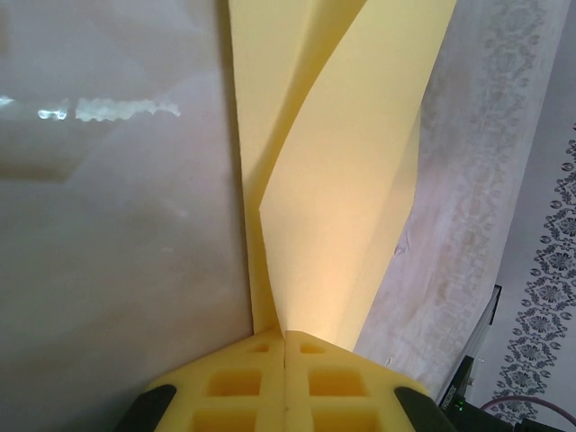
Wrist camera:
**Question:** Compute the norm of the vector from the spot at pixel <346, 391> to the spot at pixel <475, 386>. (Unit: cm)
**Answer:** 78.4

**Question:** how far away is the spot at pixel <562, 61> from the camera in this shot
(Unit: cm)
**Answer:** 50.3

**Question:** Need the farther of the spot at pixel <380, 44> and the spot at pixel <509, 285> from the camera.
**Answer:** spot at pixel <509, 285>

